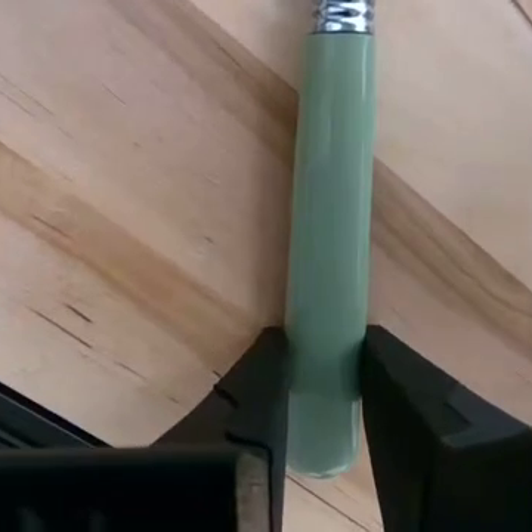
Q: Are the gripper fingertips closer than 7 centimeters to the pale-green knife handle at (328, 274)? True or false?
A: True
